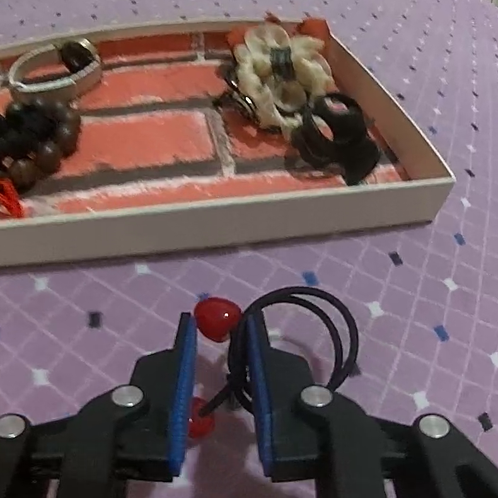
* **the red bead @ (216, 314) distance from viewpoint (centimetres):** 12.5
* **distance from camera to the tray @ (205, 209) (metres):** 0.177
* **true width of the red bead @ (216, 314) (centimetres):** 1.4
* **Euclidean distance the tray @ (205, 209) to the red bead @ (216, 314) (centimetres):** 6.4
